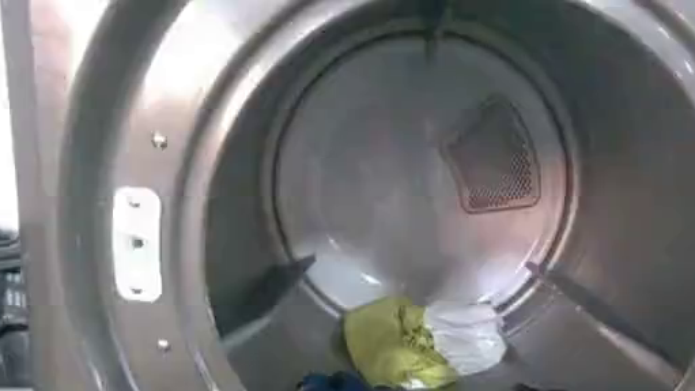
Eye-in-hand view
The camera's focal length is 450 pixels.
1. Tell me the distance between the camera and the yellow-green garment @ (x=397, y=358). No need to be exact.
8 cm
